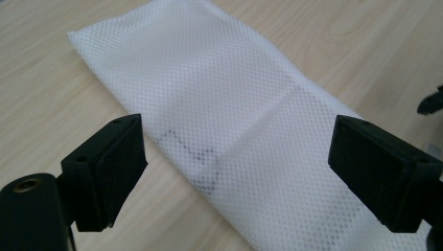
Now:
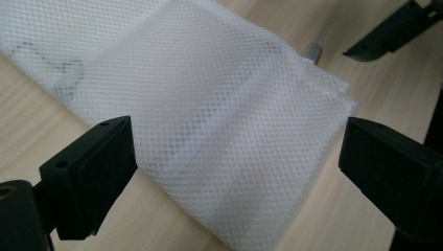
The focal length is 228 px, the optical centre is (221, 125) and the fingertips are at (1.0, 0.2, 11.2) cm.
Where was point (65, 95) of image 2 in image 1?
[206, 189]
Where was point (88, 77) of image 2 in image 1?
[224, 173]
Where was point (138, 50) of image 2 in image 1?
[260, 143]
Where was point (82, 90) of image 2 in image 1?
[221, 185]
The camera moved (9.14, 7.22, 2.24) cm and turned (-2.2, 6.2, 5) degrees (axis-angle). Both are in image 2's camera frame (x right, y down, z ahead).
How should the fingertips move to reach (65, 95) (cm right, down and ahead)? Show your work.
Same point in image 1: (206, 189)
Lens distortion: small
Corrected for the turn = (206, 189) rotated by (2.2, -6.2, -5) degrees = (187, 182)
Shift in x = 187 − 65 = 122 px
Pixels from centre = 187 − 221 = -34 px
Depth = (focal length × move right − pixels from centre × move ahead) / shift = (228 × 9.14 − (-34) × 2.24) / 122 = (2083.92 − (-76.16)) / 122 = 2160.08 / 122 = 17.7 cm
Right of the camera ≈ -12.3 cm
Down from the camera ≈ -2.4 cm
Offset = (right, down, depth) − fingertips = (-12.3, -2.4, 17.7) − (1.0, 0.2, 11.2) = (-13.3, -2.6, 6.5) cm
Is that point where the fingertips would close? no
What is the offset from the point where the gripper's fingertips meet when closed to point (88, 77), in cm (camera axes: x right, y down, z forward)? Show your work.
Same point in image 1: (224, 173)
Lens distortion: small
Corrected for the turn = (224, 173) rotated by (2.2, -6.2, -5) degrees = (203, 165)
Shift in x = 203 − 88 = 115 px
Pixels from centre = 203 − 221 = -18 px
Depth = (focal length × move right − pixels from centre × move ahead) / shift = (228 × 9.14 − (-18) × 2.24) / 115 = (2083.92 − (-40.32)) / 115 = 2124.24 / 115 = 18.5 cm
Right of the camera ≈ -11.0 cm
Down from the camera ≈ -3.9 cm
Offset = (right, down, depth) − fingertips = (-11.0, -3.9, 18.5) − (1.0, 0.2, 11.2) = (-12.0, -4.1, 7.3) cm
Is that point where the fingertips would close? no
